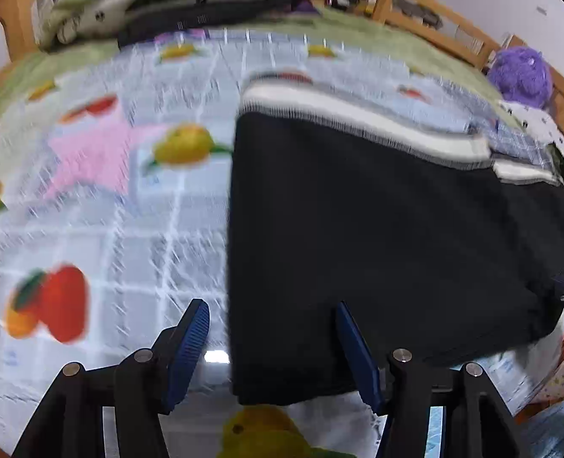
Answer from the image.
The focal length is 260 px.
Question: What distance separates pixel (277, 105) from the camera? No need to be exact. Write numbers in words.
Answer: nine inches

Question: Give the depth of pixel (252, 341) relative to the camera. No need to be exact. Write numbers in words.
Answer: five inches

Question: Is pixel (377, 62) less than 30 inches away from where the picture was taken? True or false?
Answer: true

Question: is the camera less than 10 inches away from pixel (297, 192)
True or false?
Answer: true

Question: Need depth of pixel (171, 434) from the camera. No need to be exact. Write numbers in words.
Answer: four inches

Question: what depth is pixel (151, 356) at
No need to be exact. Write numbers in words.
Answer: three inches

Question: Please report the distance between the lens and pixel (63, 113). No need to be exact. Write numbers in words.
Answer: nine inches

